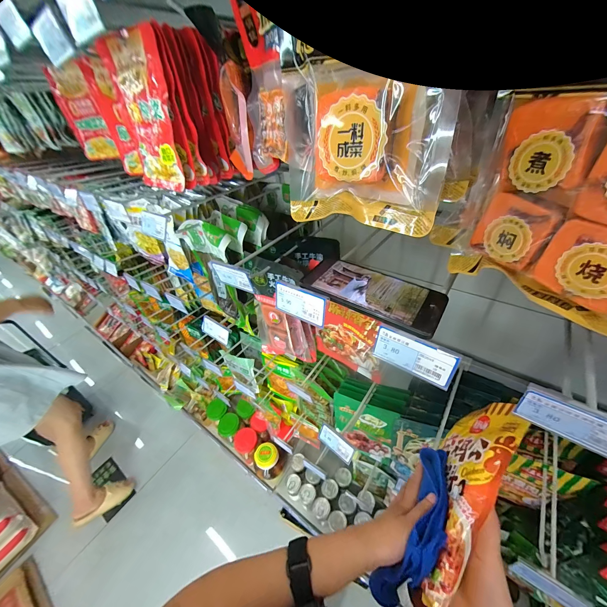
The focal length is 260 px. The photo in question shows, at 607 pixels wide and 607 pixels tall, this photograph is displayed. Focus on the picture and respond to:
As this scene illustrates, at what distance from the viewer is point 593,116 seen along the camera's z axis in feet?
0.54

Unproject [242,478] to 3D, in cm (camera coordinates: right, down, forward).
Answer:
(-30.1, 86.6, 130.1)

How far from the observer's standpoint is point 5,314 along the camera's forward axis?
0.92 metres

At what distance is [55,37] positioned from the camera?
0.39 meters

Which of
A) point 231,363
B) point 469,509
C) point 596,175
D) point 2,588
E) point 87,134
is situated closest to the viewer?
point 596,175

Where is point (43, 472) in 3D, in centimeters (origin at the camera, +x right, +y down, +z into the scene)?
(-174.4, 113.4, 176.2)

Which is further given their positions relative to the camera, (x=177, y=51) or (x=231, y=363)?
(x=231, y=363)

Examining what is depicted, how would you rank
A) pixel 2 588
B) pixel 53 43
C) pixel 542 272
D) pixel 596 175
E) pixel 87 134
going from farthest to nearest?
pixel 2 588 > pixel 87 134 > pixel 53 43 > pixel 542 272 > pixel 596 175

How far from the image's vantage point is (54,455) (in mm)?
1777

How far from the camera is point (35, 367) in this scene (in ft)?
3.41

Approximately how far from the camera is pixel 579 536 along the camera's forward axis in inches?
19.70

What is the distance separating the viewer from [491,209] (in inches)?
9.48

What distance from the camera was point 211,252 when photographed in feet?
1.88

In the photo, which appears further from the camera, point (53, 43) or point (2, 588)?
point (2, 588)

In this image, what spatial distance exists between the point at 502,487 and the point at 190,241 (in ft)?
3.01

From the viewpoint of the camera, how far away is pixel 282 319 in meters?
0.53

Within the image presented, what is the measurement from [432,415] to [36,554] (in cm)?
185.3

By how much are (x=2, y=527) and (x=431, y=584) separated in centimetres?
179.9

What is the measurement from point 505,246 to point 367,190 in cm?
13.5

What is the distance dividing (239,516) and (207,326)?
3.817 ft

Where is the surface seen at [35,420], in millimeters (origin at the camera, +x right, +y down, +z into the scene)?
(-1104, 481, 1081)

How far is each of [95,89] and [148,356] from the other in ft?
5.21

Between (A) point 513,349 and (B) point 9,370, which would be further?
(B) point 9,370
